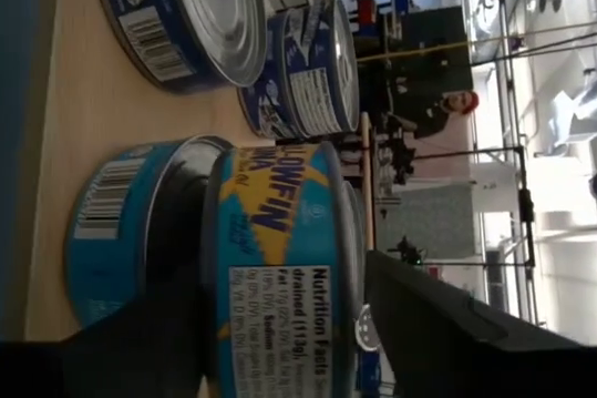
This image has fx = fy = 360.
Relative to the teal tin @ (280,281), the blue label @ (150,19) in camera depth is farther.
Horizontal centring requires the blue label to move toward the right.
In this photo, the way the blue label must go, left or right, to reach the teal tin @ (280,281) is right.
